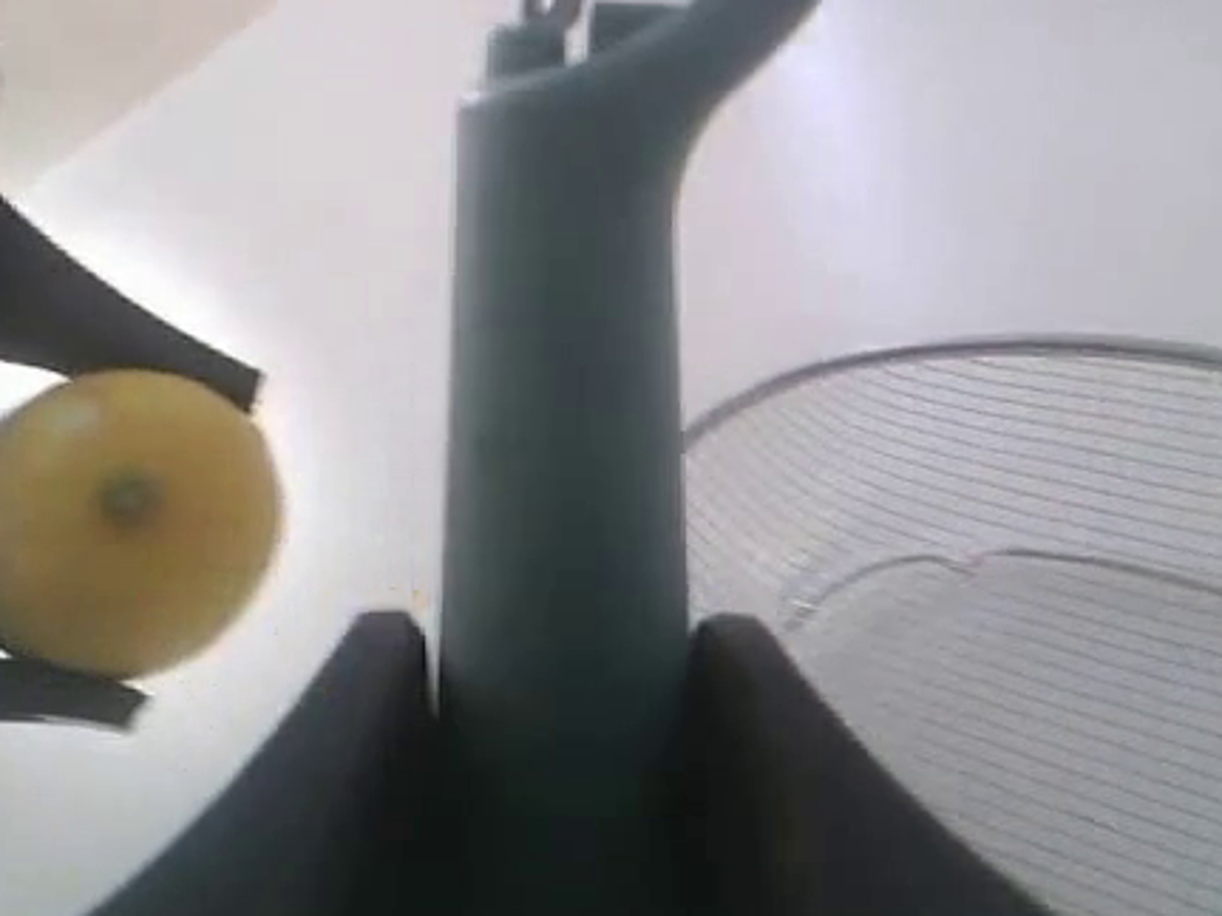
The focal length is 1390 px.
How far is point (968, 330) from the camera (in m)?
0.55
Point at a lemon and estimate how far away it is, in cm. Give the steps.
Pixel: (111, 514)
Edge pixels: (74, 669), (152, 372)
Apparent size = sqrt((152 - 74)**2 + (669 - 372)**2) = 307 px
Actual size ~ 5.0 cm
Distance from the camera = focal length * actual size / apparent size = 1390 * 5.0 / 307 = 22.6 cm
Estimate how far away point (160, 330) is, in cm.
25.5
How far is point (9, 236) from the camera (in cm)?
25.0
